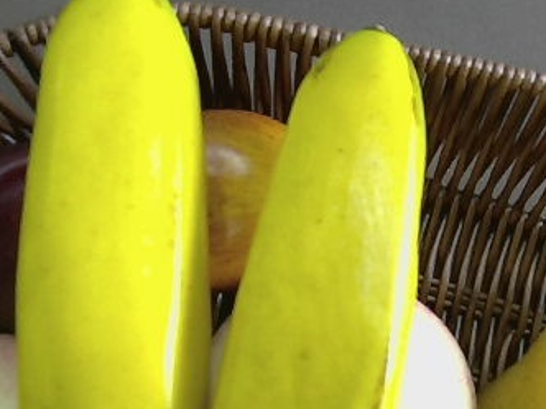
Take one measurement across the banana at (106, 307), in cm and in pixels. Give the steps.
Physical span ~ 4.0 cm
Opposite edges: (17, 307), (209, 307)
Span in pixels = 209 - 17 = 192 px
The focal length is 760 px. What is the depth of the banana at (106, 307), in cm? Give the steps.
Depth = focal length * physical span / span in pixels = 760 * 4.0 / 192 = 15.8 cm
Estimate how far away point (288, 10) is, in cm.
26.5
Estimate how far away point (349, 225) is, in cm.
16.2
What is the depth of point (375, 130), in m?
0.17
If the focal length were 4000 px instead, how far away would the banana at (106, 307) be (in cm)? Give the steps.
Depth = focal length * physical span / span in pixels = 4000 * 4.0 / 192 = 83.3 cm
